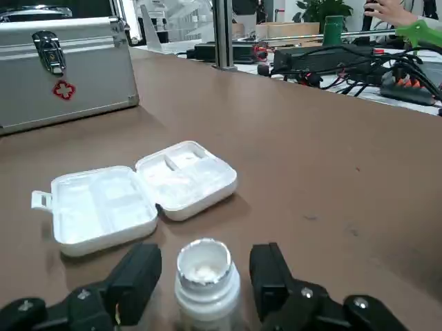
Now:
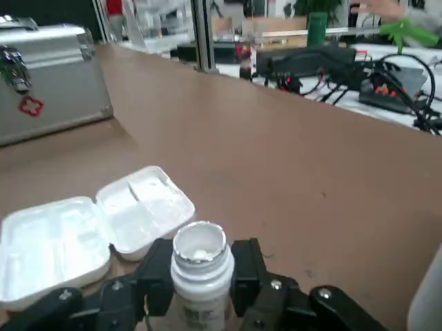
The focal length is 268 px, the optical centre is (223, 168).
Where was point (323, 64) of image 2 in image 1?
[343, 59]
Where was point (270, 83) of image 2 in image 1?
[289, 79]
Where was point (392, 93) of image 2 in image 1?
[416, 84]
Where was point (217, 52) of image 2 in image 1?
[235, 51]
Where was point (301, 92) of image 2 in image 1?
[321, 86]
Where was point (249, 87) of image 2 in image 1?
[269, 82]
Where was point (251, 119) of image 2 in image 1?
[275, 108]
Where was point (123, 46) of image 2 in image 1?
[140, 48]
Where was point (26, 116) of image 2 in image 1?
[59, 100]
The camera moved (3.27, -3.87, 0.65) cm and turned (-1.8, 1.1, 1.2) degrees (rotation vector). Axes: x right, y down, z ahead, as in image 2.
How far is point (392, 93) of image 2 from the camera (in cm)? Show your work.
Same point in image 1: (416, 84)
Lens distortion: small
Corrected for the turn = (416, 84) rotated by (1.8, -1.1, -1.2) degrees = (408, 72)
Parallax in y = 72 - 93 = -21 px
Pixels from centre = 72 - 168 = -96 px
Depth = (focal length * move down - pixels from centre * move ahead) / parallax = (268 * (-3.87) - (-96) * 0.65) / (-21) = (-1037.16 - (-62.4)) / (-21) = -974.76 / (-21) = 46.4 cm
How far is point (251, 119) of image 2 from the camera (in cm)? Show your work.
Same point in image 1: (275, 108)
Lens distortion: small
Corrected for the turn = (275, 108) rotated by (1.8, -1.1, -1.2) degrees = (269, 98)
Parallax in y = 98 - 119 = -21 px
Pixels from centre = 98 - 168 = -70 px
Depth = (focal length * move down - pixels from centre * move ahead) / parallax = (268 * (-3.87) - (-70) * 0.65) / (-21) = (-1037.16 - (-45.5)) / (-21) = -991.66 / (-21) = 47.2 cm
